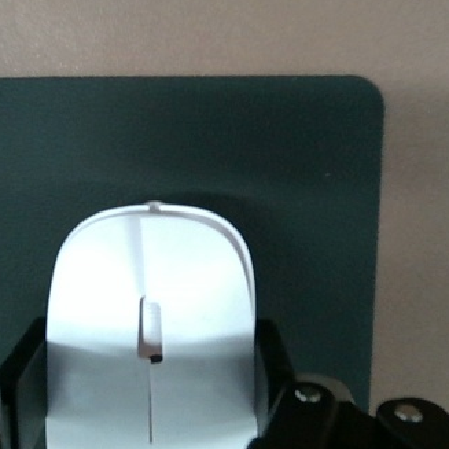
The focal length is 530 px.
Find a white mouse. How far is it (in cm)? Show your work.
Pixel: (150, 327)
Edges: (47, 344), (253, 344)
Size in the image = 253 - 47 = 206 px
Real size ≈ 5.3 cm
Distance = focal length * real size / size in the image = 530 * 5.3 / 206 = 13.6 cm
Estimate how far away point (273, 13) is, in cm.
17.1
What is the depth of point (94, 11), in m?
0.172
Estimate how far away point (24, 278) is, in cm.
18.5
